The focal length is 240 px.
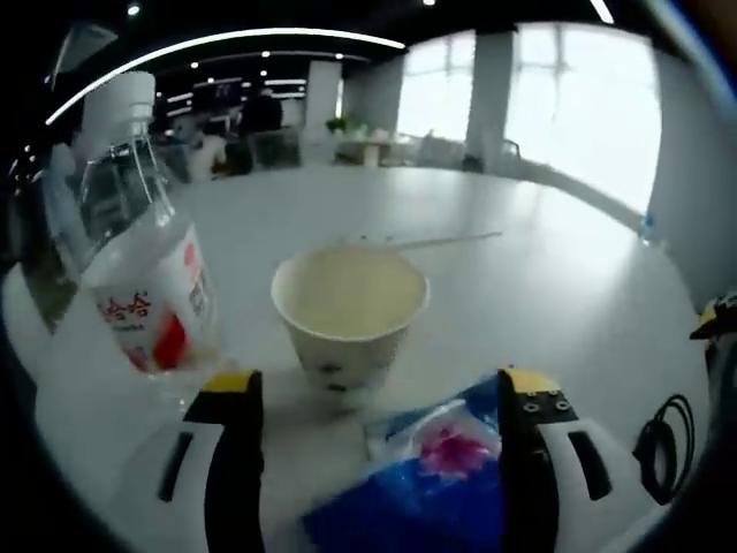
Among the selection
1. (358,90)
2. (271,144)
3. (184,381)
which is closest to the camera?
(184,381)

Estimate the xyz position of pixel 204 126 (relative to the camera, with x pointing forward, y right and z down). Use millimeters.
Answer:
(1857, -1946, -1608)

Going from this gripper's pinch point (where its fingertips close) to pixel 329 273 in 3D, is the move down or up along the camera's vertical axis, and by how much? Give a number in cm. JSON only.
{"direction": "up", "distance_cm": 4.9}

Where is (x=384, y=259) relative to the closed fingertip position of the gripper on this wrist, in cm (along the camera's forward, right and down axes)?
(0.8, 0.6, -5.6)

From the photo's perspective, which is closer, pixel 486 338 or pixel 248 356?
pixel 248 356

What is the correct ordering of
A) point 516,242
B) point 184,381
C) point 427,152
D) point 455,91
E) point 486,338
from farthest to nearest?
1. point 455,91
2. point 427,152
3. point 516,242
4. point 486,338
5. point 184,381

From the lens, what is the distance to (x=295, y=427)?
11.4cm

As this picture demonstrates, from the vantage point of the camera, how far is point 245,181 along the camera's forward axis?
604 mm

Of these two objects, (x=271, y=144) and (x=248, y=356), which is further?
(x=271, y=144)

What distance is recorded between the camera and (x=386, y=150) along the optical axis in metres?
2.958

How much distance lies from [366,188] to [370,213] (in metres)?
0.184

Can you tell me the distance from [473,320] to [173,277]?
0.714 ft

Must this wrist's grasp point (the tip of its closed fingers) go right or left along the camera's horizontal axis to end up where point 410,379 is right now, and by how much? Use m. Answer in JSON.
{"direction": "right", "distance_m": 0.024}

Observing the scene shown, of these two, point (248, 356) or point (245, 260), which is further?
point (245, 260)

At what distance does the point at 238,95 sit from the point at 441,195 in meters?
2.775

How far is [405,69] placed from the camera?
3.268 m

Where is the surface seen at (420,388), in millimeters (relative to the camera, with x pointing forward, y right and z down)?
(147, 28, 79)

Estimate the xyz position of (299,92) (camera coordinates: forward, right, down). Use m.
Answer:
(4.330, -1.801, -4.069)

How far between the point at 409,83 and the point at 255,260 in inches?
176.61

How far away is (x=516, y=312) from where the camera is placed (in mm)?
219

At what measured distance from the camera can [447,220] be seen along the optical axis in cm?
42.1

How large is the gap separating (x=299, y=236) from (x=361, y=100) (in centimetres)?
607.8

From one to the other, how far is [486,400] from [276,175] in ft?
2.433

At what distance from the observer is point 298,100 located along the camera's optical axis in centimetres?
439.6

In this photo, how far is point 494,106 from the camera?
2143 mm

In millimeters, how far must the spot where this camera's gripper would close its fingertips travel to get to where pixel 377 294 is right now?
38

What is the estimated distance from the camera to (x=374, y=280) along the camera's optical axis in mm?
129
